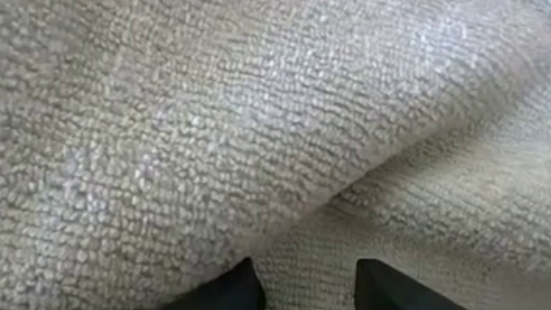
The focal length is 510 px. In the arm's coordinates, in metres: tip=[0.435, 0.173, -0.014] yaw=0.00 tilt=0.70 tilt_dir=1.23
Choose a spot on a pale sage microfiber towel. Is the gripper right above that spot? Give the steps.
Pale sage microfiber towel: pixel (100, 98)
Going straight down, the gripper lands at: (304, 280)
Offset right in the picture ~ -0.044 m
Offset up in the picture ~ 0.028 m
Picture right, in the arm's axes = (cos(yaw), sin(yaw)) = (cos(0.00), sin(0.00)) = (1.000, 0.000)
Picture up, in the arm's axes = (-sin(yaw), cos(yaw)) = (0.000, 1.000)
Move = offset right * picture right + offset up * picture up = -0.044 * (1.000, 0.000) + 0.028 * (0.000, 1.000) = (-0.044, 0.028) m
New position = tip + move = (0.435, 0.173) + (-0.044, 0.028) = (0.391, 0.201) m
Length of the move = sqrt((-0.044)**2 + 0.028**2) = 0.052 m
Lined up (within 0.02 m)? 0.052 >= 0.02, so no
